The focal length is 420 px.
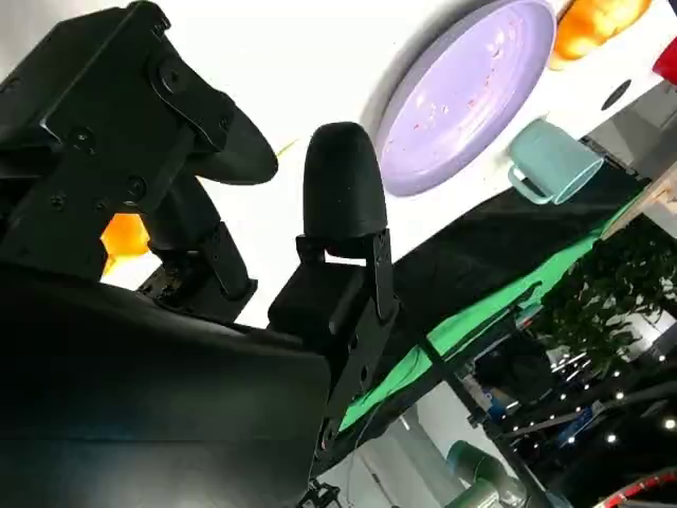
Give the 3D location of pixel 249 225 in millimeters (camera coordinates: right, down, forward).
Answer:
(-73, -26, 335)

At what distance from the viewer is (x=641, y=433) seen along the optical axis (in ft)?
15.702

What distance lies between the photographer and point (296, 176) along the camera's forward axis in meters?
0.326

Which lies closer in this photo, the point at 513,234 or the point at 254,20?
the point at 254,20

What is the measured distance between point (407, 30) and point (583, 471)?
6231 mm

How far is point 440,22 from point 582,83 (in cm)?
35.8

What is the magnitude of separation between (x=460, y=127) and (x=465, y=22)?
142 mm

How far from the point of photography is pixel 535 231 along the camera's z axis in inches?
37.86

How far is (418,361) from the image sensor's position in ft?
2.892

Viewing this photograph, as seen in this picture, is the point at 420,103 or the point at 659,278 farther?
the point at 659,278

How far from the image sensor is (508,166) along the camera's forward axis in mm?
609

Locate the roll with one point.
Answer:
[125,236]

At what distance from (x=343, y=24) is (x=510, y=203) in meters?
0.850

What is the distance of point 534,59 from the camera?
37.8cm

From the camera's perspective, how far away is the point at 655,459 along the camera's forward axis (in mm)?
4630

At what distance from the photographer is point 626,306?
3591mm

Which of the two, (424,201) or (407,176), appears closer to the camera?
(407,176)

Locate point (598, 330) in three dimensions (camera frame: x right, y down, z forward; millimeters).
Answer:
(2319, 650, 3680)
